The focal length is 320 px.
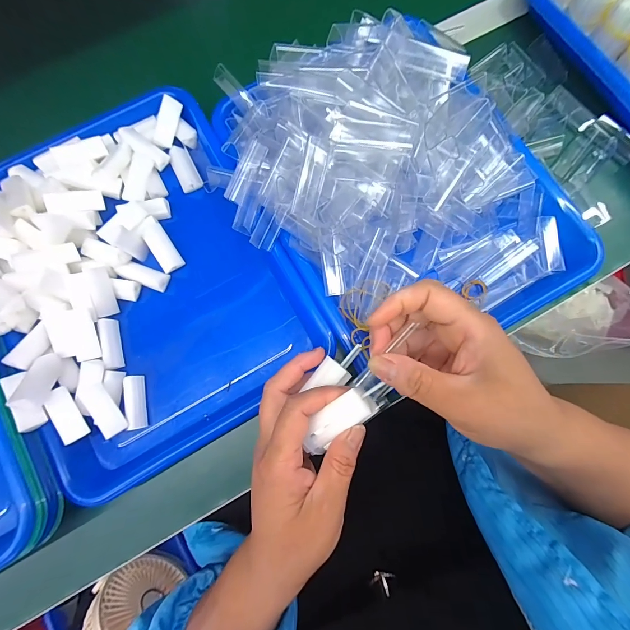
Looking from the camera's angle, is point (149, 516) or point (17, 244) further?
point (149, 516)

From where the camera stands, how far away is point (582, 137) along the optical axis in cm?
33.2

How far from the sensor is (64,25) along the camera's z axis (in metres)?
1.334

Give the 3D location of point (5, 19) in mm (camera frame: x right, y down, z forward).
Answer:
(-1249, -1192, 1283)

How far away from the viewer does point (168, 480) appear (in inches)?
20.15

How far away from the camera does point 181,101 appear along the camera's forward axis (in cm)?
31.9

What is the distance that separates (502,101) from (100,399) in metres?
0.495

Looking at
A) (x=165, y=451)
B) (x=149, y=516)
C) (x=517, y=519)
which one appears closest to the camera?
(x=517, y=519)

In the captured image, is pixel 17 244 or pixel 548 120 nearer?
pixel 17 244

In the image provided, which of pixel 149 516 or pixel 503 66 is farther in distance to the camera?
pixel 149 516

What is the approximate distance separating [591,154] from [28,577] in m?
0.746

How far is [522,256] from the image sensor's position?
0.295 meters

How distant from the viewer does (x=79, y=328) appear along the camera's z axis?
0.281m

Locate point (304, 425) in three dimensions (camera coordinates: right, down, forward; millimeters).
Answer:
(-6, 68, 196)

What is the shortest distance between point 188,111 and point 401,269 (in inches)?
10.53

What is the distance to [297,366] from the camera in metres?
0.224

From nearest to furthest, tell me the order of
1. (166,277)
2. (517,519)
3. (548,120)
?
(517,519) → (166,277) → (548,120)

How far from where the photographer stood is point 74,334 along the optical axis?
27.9 cm

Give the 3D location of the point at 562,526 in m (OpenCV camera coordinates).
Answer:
(0.171, 0.146, 0.220)

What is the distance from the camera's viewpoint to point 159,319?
31.7 cm

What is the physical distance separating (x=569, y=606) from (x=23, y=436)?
368mm

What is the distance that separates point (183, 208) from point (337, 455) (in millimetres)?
284

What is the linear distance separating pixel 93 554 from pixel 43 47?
2039 millimetres
